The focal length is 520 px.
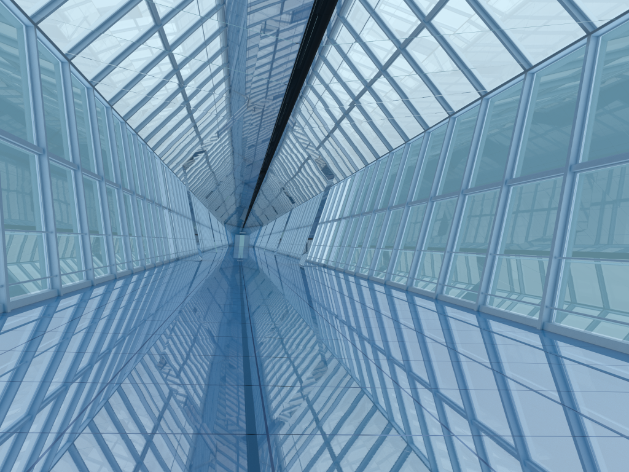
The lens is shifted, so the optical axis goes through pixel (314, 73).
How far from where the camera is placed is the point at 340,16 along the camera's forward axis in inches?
248

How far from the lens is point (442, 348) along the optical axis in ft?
17.5

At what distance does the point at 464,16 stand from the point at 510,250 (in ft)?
98.5

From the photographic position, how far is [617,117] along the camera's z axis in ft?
142

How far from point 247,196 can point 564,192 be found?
27029mm

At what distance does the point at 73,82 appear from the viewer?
30.8 meters

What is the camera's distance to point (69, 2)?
7857 mm

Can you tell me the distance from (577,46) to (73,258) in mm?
21134

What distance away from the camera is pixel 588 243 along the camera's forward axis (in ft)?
122

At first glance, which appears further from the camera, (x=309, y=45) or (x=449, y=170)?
(x=449, y=170)

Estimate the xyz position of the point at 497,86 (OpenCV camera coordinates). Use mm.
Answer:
(4064, 290, 11528)

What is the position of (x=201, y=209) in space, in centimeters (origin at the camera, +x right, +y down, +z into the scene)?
(-930, 1115, 4266)

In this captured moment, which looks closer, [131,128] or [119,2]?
[119,2]

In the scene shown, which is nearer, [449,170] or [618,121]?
[449,170]

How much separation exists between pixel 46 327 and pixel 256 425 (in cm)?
365

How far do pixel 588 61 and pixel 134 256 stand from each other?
22267 mm

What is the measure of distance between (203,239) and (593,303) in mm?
28893

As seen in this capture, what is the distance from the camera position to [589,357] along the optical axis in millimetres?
5225

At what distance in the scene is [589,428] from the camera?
3.04 meters

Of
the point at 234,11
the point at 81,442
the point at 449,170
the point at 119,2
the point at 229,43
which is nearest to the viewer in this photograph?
the point at 81,442

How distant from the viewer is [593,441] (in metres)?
2.82

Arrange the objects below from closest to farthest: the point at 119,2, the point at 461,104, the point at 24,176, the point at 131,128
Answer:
1. the point at 119,2
2. the point at 461,104
3. the point at 131,128
4. the point at 24,176

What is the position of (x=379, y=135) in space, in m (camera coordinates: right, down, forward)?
(1.95, 1.85, 15.65)
